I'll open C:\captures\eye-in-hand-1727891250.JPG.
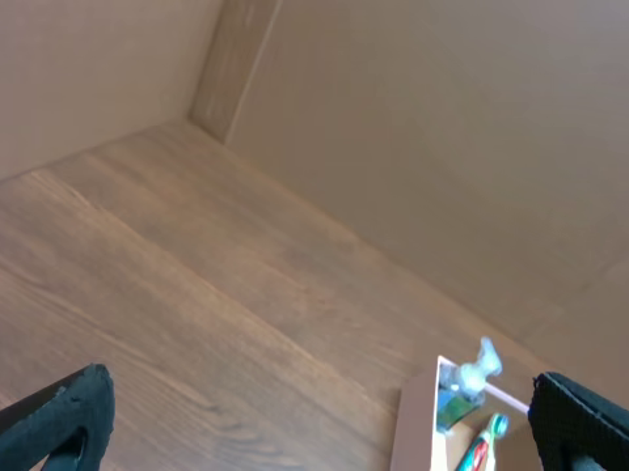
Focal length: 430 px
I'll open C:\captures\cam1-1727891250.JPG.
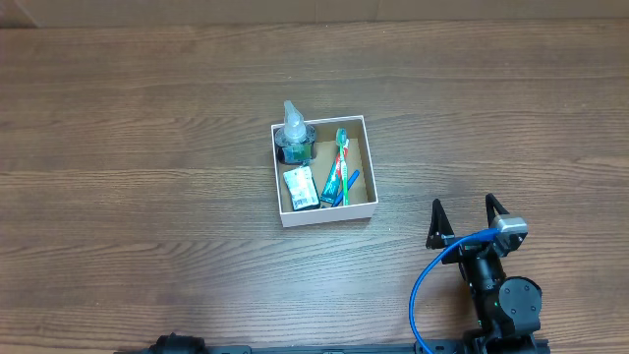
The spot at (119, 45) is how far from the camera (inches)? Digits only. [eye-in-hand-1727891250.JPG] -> 27
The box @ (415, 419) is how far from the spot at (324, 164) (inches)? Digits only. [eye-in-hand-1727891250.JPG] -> 21
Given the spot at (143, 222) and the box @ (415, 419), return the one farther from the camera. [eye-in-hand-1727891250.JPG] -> spot at (143, 222)
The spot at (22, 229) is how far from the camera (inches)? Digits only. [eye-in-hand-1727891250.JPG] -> 24
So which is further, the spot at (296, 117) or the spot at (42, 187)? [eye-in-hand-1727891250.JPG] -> spot at (296, 117)
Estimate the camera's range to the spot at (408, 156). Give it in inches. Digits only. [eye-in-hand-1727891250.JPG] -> 33
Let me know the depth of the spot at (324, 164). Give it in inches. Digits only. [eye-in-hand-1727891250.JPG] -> 36
